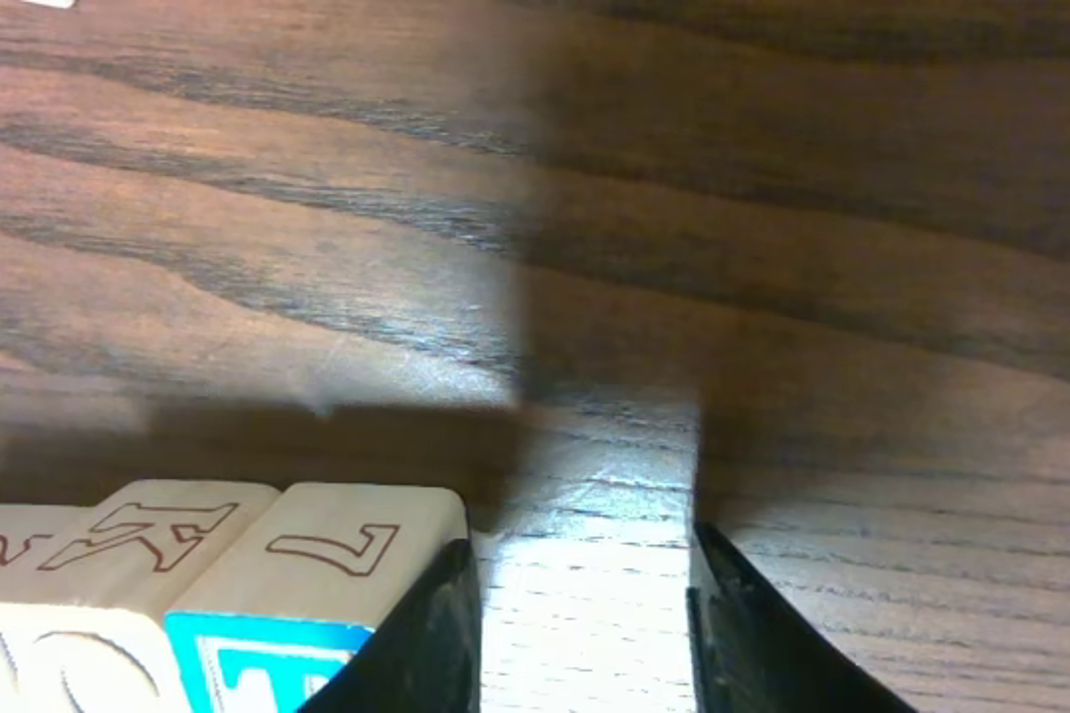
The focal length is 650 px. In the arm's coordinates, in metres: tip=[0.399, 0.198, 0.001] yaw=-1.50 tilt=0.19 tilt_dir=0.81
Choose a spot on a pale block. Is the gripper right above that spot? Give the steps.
Pale block: pixel (278, 614)
Where the gripper would land: (570, 553)
Error right in the picture ≈ -0.034 m
Error up in the picture ≈ 0.006 m (measured in the arm's xy plane; from this camera angle, the point appears below the landing spot)
Picture right, in the arm's axes = (cos(yaw), sin(yaw)) = (cos(-1.50), sin(-1.50)) = (0.071, -0.997)
Picture up, in the arm's axes = (-sin(yaw), cos(yaw)) = (0.997, 0.071)
Move = error right × picture right + error up × picture up = -0.034 × (0.071, -0.997) + 0.006 × (0.997, 0.071) = (0.004, 0.034) m
New position = tip + move = (0.399, 0.198) + (0.004, 0.034) = (0.403, 0.232) m
Length of the move = √(0.004² + 0.034²) = 0.034 m
Lined up (within 0.02 m)? 0.034 ≥ 0.02, so no
